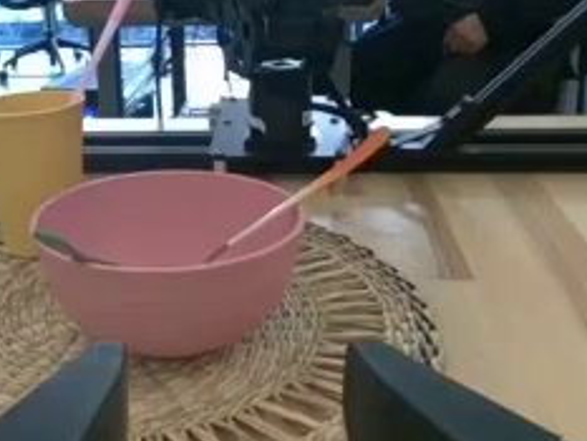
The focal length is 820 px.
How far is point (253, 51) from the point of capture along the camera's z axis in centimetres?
71.0

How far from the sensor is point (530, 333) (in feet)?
1.639

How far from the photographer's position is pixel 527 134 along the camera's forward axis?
2.619 ft

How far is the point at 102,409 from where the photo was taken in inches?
3.20

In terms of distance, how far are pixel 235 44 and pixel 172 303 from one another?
37.5 cm

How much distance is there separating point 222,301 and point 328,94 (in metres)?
0.406

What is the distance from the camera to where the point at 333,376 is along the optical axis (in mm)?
445

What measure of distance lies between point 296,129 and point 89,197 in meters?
0.298

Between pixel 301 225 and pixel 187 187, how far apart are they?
109 millimetres

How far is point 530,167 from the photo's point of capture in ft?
2.505

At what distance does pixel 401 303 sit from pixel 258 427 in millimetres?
157

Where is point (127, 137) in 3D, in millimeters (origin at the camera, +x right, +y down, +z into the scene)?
(-170, -84, 814)

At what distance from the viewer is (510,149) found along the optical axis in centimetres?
76.4

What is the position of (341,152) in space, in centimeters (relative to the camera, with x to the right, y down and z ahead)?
(4.0, -6.1, 75.5)

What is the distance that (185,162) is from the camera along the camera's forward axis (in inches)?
30.07

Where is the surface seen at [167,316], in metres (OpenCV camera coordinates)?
(-0.063, 0.047, 0.400)

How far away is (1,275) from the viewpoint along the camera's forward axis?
1.776 feet

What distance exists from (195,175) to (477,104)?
327mm
